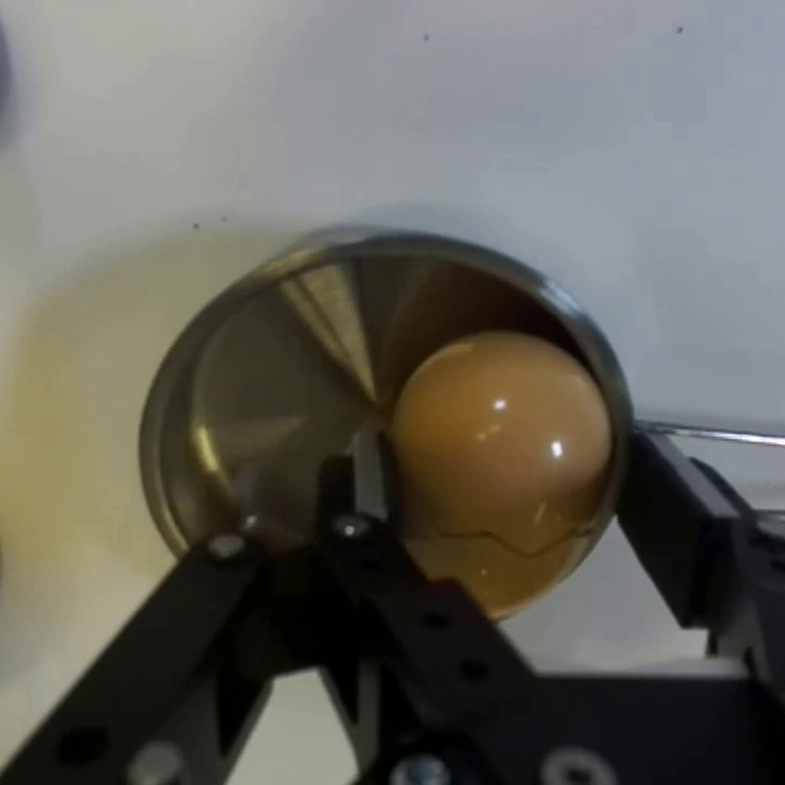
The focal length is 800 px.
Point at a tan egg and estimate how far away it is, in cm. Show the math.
Location: (504, 436)
Edge pixels: (486, 332), (527, 606)
Apparent size = √((527 − 486)² + (606 − 332)²) = 277 px
Actual size ≈ 5.6 cm
Distance from the camera = focal length × actual size / apparent size = 800 × 5.6 / 277 = 16.2 cm
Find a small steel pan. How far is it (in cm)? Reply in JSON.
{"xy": [261, 371], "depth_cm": 17.5}
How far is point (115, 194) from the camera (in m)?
0.16
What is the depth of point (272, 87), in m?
0.15
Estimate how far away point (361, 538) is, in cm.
12.2
